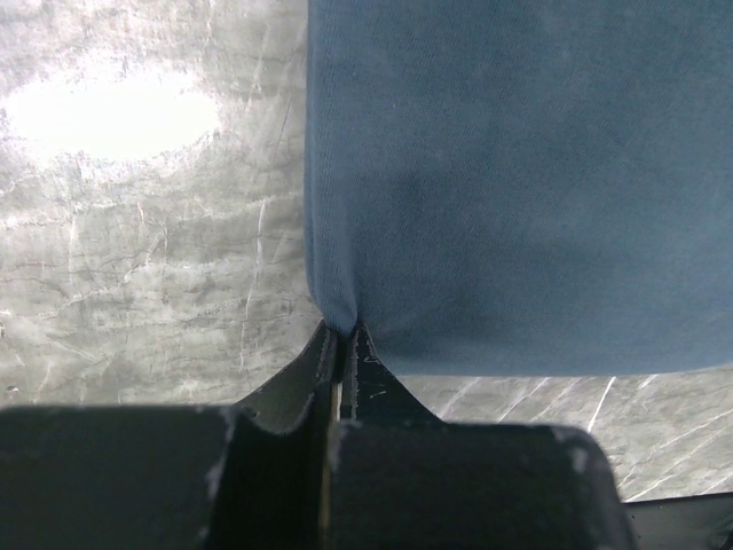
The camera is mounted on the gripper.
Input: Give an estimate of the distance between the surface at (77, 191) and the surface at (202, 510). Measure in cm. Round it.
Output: About 11 cm
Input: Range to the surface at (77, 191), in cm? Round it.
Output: About 11 cm
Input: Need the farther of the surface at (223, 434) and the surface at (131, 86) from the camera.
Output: The surface at (131, 86)
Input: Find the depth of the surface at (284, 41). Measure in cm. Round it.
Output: About 10 cm
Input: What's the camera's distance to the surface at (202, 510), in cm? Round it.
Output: About 3 cm
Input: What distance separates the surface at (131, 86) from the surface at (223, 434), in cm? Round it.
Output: About 10 cm
